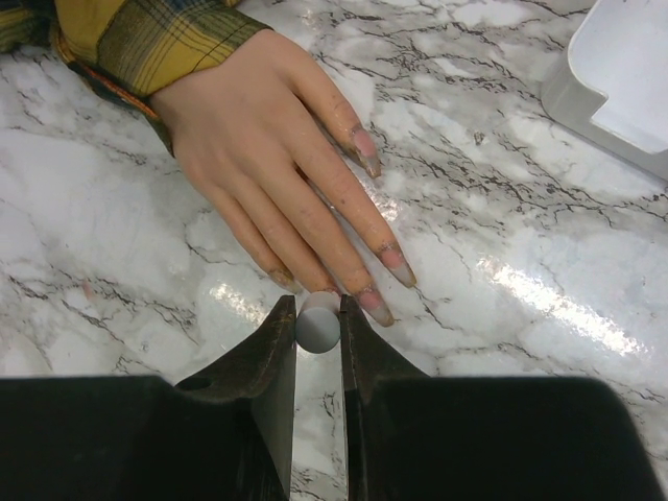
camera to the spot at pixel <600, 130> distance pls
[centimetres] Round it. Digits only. 18
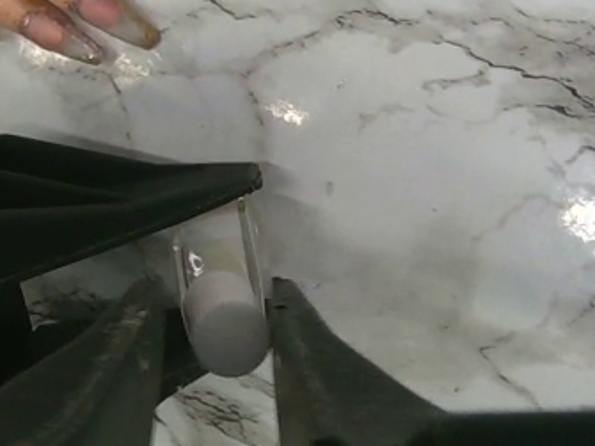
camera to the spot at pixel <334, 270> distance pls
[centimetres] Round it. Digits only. 20
